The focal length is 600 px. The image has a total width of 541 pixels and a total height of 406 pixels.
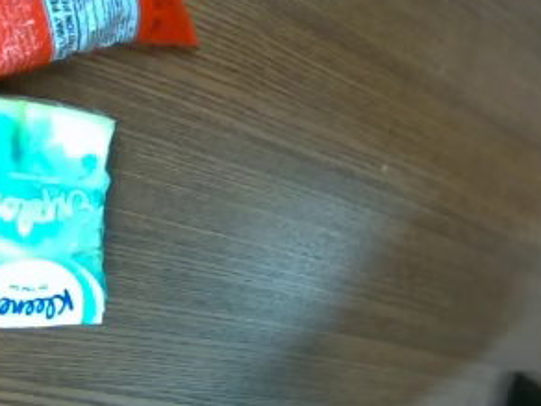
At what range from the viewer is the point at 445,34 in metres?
0.32

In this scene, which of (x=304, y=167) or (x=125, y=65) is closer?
(x=125, y=65)

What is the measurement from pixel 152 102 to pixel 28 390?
120mm

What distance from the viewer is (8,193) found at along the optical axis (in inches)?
6.99

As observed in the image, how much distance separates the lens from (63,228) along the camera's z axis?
0.19m

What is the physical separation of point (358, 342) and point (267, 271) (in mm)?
74

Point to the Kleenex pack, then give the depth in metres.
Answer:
(26, 210), 0.181 metres

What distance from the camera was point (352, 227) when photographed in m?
0.30

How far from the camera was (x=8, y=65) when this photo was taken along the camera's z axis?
172mm

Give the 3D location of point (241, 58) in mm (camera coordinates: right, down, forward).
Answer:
(-13, -60, 250)

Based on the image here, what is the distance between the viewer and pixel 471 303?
36.3 centimetres

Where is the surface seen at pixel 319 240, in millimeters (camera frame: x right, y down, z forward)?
(22, 17, 290)

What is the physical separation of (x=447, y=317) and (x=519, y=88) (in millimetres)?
137

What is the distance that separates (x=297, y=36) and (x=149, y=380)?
16.1cm

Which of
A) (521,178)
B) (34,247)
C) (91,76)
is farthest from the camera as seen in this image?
(521,178)

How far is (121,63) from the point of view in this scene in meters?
0.22

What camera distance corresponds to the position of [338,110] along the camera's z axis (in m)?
0.28

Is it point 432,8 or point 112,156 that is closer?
point 112,156
